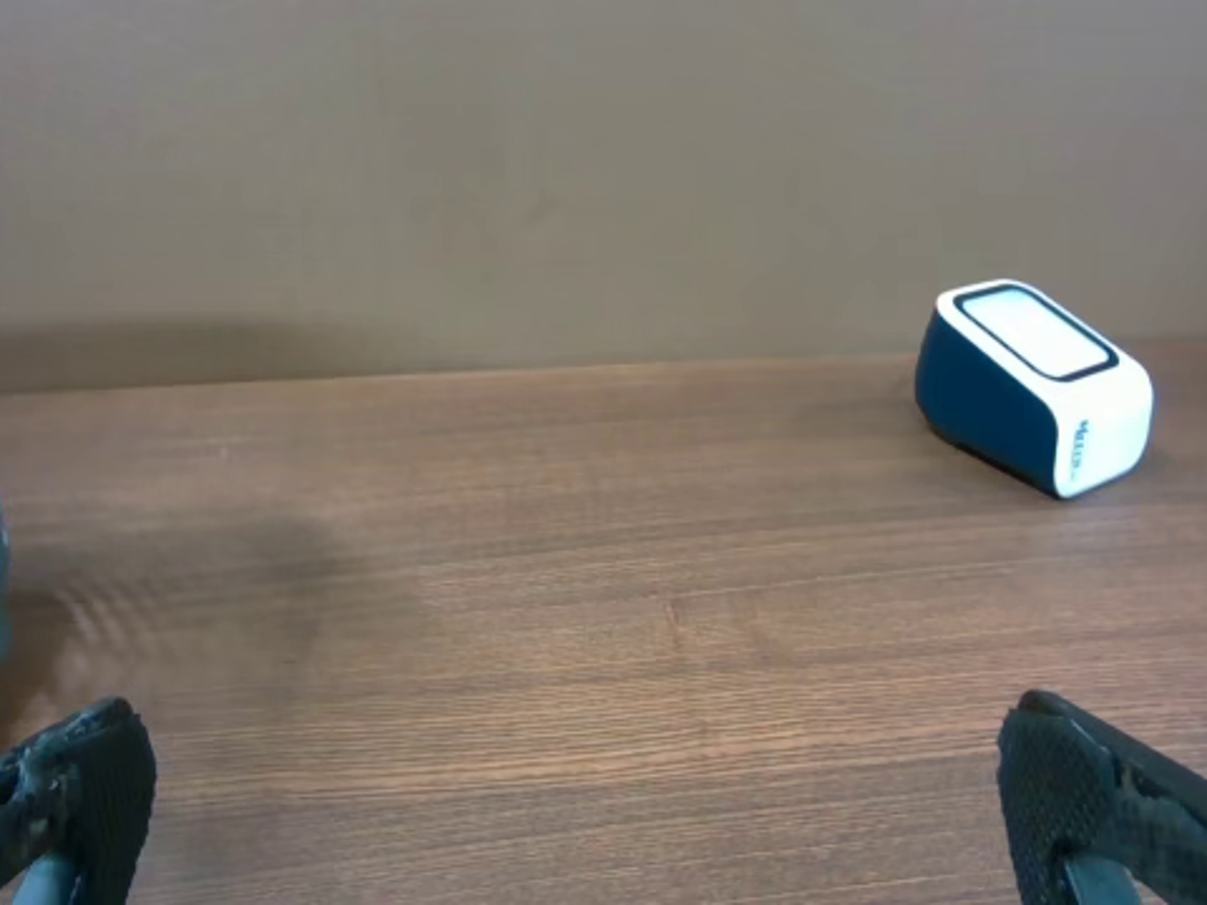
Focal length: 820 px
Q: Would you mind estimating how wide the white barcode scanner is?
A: 13.7cm
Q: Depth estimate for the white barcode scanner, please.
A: 45.0cm
